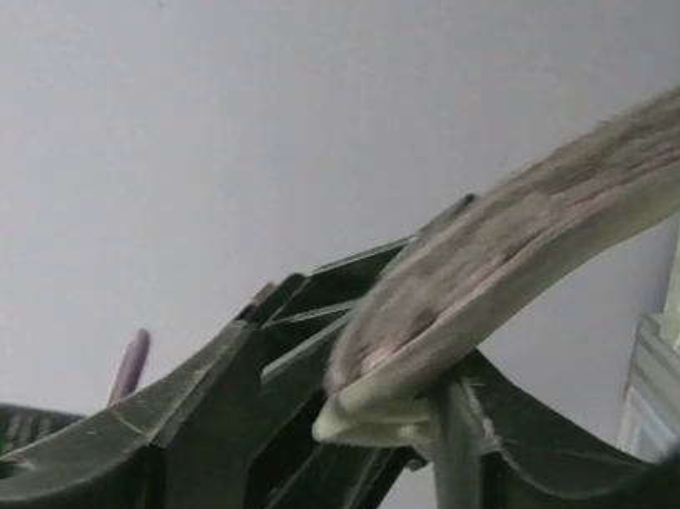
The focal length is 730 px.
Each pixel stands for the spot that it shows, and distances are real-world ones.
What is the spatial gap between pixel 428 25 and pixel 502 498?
0.565 m

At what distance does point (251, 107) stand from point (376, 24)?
0.403ft

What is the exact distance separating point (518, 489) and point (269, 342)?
6.23 inches

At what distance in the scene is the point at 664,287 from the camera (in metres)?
0.674

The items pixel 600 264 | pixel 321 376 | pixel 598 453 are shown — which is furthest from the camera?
pixel 600 264

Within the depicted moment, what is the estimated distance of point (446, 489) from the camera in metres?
0.103

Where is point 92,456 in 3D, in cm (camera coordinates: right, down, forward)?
(-2.6, 2.1, 7.8)

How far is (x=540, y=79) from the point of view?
1.976 ft

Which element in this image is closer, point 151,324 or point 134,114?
point 134,114

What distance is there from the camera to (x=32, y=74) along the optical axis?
1.945ft

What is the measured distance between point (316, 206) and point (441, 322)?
520 millimetres

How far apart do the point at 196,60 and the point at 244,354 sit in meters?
0.506

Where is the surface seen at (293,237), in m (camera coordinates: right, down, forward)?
(-0.041, -0.015, 0.644)

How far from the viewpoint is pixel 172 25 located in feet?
1.896

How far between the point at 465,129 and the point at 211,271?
10.15 inches

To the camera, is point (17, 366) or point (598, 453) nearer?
point (598, 453)

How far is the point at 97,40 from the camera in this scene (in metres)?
0.583

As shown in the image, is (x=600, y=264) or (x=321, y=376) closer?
(x=321, y=376)

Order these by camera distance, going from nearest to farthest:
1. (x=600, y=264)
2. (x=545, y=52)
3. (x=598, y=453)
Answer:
(x=598, y=453)
(x=545, y=52)
(x=600, y=264)

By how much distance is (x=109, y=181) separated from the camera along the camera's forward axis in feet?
2.053

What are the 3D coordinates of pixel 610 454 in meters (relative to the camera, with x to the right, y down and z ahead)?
(0.030, 0.022, 0.078)

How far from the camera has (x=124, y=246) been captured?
64.7cm

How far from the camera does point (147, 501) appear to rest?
7.3 cm
